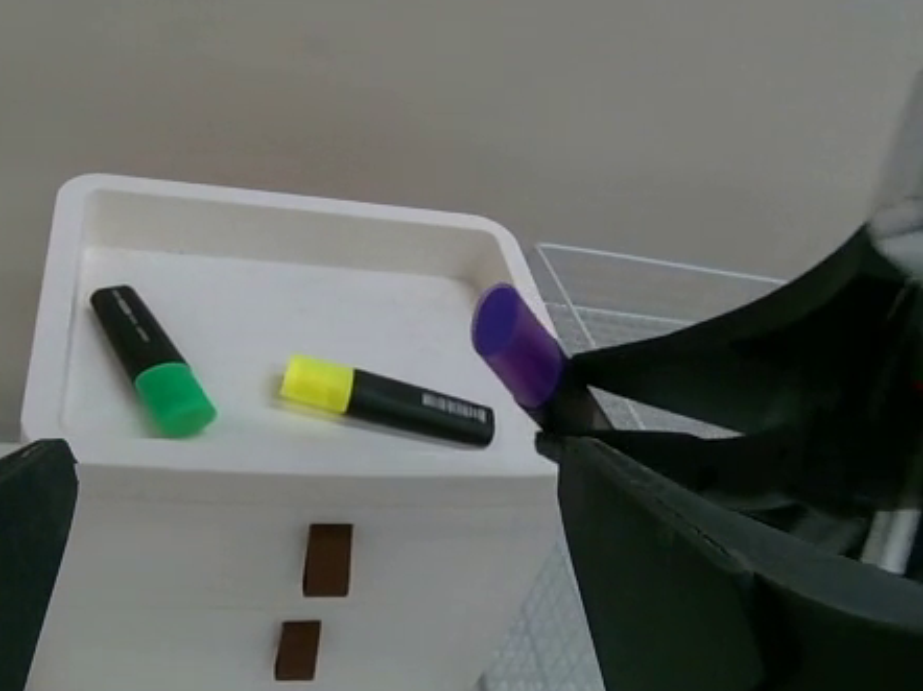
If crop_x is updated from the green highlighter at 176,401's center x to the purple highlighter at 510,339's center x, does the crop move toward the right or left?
Right
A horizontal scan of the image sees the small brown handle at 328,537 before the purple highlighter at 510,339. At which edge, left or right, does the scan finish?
Right
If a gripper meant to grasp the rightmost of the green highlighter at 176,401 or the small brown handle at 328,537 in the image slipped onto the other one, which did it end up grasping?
The green highlighter
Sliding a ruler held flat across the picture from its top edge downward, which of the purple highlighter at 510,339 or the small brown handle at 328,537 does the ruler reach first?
The purple highlighter
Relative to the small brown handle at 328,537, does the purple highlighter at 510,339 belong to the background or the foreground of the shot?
The foreground
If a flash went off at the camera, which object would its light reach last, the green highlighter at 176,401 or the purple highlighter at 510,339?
The green highlighter
